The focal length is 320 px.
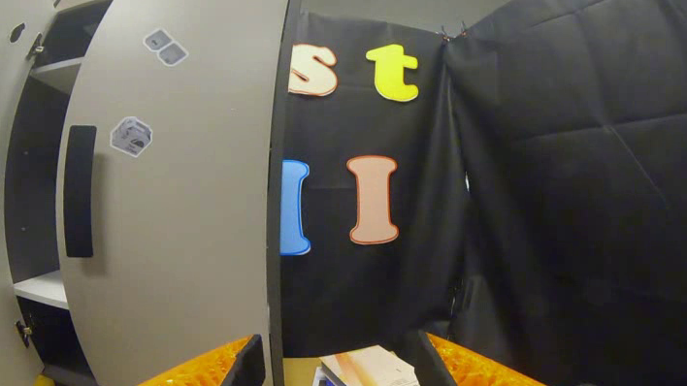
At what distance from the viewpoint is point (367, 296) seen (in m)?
1.030

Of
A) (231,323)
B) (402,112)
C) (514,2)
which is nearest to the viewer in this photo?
(231,323)

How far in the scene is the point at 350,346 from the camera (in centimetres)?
100.0

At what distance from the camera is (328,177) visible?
104.3 centimetres

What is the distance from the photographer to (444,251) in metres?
1.050

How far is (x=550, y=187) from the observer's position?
2.148ft

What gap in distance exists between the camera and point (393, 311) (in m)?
1.045

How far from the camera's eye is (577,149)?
567 mm

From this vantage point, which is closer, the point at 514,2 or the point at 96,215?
the point at 96,215

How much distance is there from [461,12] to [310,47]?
806mm

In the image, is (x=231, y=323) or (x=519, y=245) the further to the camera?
(x=519, y=245)

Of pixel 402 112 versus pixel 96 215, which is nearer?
pixel 96 215

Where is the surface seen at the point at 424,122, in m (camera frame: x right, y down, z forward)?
(0.314, -0.313, 1.149)

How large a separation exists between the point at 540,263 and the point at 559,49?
0.659 m

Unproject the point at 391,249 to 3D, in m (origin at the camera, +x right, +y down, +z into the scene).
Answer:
(0.170, 0.227, 1.066)

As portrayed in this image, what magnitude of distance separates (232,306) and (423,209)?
86.8 cm

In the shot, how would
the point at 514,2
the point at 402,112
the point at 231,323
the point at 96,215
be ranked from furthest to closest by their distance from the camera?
1. the point at 402,112
2. the point at 514,2
3. the point at 231,323
4. the point at 96,215

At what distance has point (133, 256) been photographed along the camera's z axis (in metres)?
0.288

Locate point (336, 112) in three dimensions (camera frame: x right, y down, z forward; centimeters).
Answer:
(-2.6, -32.6, 107.7)

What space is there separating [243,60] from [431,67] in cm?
104.6

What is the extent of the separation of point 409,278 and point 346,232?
1.004ft

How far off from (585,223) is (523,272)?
0.268 metres

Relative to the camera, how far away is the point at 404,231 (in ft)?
3.558
